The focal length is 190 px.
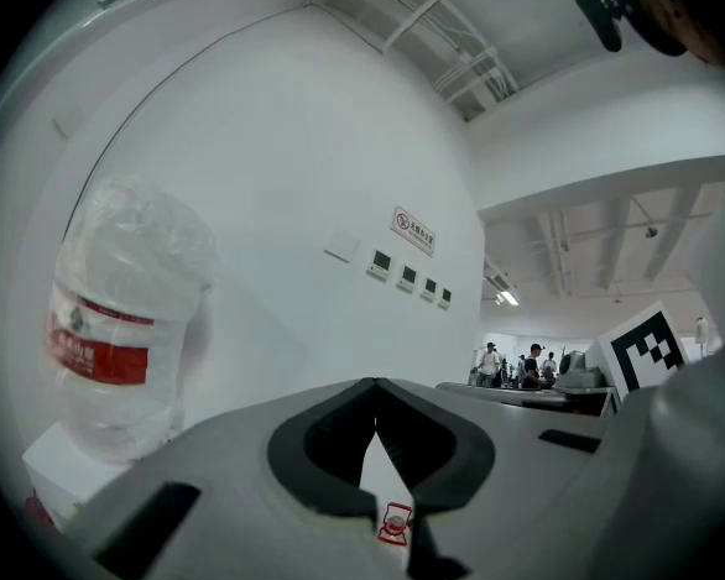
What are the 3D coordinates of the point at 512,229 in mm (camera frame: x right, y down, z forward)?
(2637, -1077, 2625)

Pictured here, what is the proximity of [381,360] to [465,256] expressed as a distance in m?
0.768

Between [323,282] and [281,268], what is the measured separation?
0.399 feet

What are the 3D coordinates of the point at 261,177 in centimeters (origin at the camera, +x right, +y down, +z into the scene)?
(-28.0, -30.9, 43.5)

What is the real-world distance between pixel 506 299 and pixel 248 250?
20.431ft

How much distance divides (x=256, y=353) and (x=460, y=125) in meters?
2.138

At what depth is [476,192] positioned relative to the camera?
3.742 ft

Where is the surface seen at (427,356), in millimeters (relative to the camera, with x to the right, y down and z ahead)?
(277, 289, 747)

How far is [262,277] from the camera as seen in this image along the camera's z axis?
439 millimetres

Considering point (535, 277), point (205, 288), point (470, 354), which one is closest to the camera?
point (205, 288)

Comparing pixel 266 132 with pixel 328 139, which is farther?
pixel 328 139

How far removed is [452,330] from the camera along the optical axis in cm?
85.4

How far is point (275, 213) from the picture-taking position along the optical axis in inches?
18.01

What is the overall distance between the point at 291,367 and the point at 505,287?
5.402m

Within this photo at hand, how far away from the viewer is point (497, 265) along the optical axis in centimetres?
369.9

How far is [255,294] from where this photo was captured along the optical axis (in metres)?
0.428

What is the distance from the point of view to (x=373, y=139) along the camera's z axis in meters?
0.650

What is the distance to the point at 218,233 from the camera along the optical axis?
0.382 metres

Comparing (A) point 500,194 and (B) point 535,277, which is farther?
(B) point 535,277

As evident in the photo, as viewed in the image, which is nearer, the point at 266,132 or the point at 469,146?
the point at 266,132

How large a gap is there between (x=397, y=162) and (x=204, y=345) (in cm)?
93.7

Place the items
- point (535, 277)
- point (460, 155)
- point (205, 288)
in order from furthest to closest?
1. point (535, 277)
2. point (460, 155)
3. point (205, 288)

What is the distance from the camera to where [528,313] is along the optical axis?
469.3 centimetres
